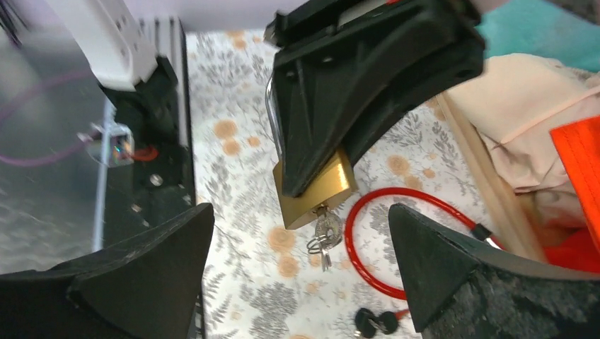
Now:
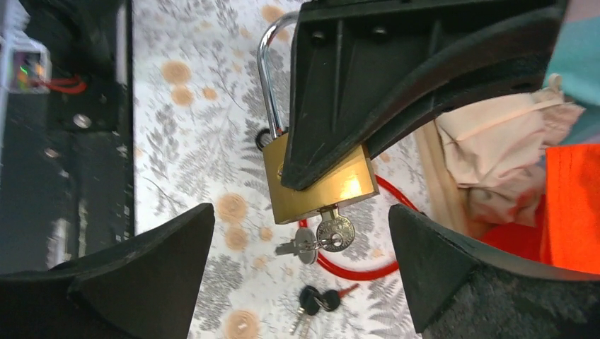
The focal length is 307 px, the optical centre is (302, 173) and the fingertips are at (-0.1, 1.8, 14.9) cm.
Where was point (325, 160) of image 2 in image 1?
[307, 168]
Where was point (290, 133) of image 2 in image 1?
[283, 152]
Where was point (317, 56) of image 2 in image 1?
[295, 90]
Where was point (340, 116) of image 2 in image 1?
[314, 131]
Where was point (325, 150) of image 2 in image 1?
[306, 160]
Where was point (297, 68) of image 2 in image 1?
[279, 101]
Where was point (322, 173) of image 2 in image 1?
[309, 179]
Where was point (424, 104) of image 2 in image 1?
[384, 108]
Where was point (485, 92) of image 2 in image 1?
[435, 86]
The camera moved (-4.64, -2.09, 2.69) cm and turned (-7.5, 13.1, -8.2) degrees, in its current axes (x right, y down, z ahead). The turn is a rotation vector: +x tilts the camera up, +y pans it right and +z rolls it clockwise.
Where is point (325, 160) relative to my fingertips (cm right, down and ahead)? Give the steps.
Match in image 1: (307, 168)
Lens distortion: small
Corrected for the turn = (307, 168) rotated by (7.5, -13.1, 8.2) degrees = (239, 123)
Shift in x = 239 - 325 = -86 px
Pixels from centre = 239 - 302 = -63 px
Depth = (focal length · move right - pixels from centre · move ahead) / shift = (307 · (-4.64) - (-63) · 2.69) / (-86) = (-1424.48 - (-169.47)) / (-86) = -1255.01 / (-86) = 14.6 cm
Right of the camera = (x - centre x) · depth / focal length = (325 - 302) · 14.6 / 307 = 1.1 cm
Down from the camera = (y - centre y) · depth / focal length = (160 - 173) · 14.6 / 307 = -0.6 cm
From the fingertips = (right, down, depth) - fingertips = (1.1, -0.6, 14.6) - (-0.1, 1.8, 14.9) = (1.2, -2.4, -0.3) cm
Would the fingertips close on that exact spot? no
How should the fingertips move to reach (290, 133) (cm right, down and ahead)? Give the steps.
Match in image 1: (283, 152)
Lens distortion: small
Corrected for the turn = (283, 152) rotated by (7.5, -13.1, 8.2) degrees = (216, 101)
Shift in x = 216 - 290 = -74 px
Pixels from centre = 216 - 302 = -86 px
Depth = (focal length · move right - pixels from centre · move ahead) / shift = (307 · (-4.64) - (-86) · 2.69) / (-74) = (-1424.48 - (-231.34)) / (-74) = -1193.14 / (-74) = 16.1 cm
Right of the camera = (x - centre x) · depth / focal length = (290 - 302) · 16.1 / 307 = -0.6 cm
Down from the camera = (y - centre y) · depth / focal length = (133 - 173) · 16.1 / 307 = -2.1 cm
From the fingertips = (right, down, depth) - fingertips = (-0.6, -2.1, 16.1) - (-0.1, 1.8, 14.9) = (-0.5, -3.9, 1.2) cm
Would the fingertips close on that exact spot? no
